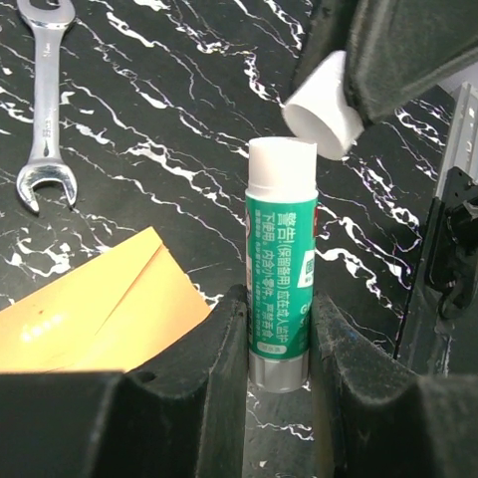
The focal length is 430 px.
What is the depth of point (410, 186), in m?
0.56
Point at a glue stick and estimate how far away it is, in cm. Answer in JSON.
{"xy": [283, 156], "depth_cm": 10.3}
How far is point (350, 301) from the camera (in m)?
0.45
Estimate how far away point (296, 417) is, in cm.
37.7
